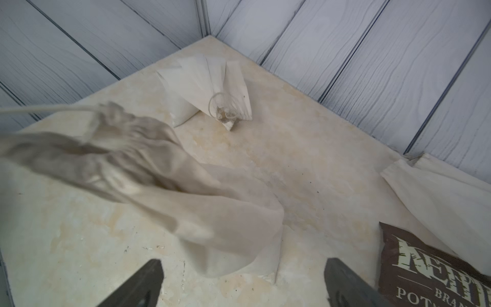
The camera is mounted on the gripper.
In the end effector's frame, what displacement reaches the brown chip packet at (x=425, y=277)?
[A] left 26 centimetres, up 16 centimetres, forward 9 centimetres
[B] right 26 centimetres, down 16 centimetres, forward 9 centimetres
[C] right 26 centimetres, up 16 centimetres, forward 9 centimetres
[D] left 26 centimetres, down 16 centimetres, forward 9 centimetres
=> B
